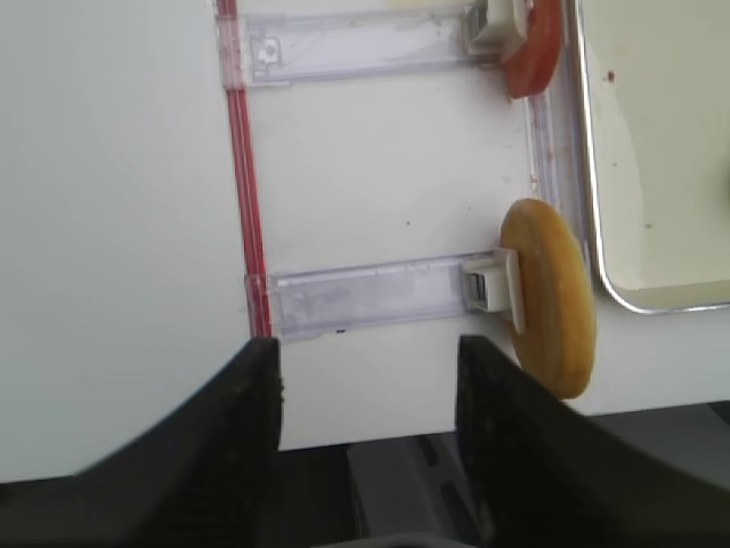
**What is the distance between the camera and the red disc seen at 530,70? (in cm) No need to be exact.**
27 cm or so.

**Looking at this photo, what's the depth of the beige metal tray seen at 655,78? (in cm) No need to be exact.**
It's about 32 cm away.

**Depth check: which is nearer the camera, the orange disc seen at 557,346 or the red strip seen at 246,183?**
The orange disc is closest.

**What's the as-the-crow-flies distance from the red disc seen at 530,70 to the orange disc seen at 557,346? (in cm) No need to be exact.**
Best guess: 13 cm.

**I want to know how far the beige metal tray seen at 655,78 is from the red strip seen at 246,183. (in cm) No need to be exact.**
It's about 24 cm.

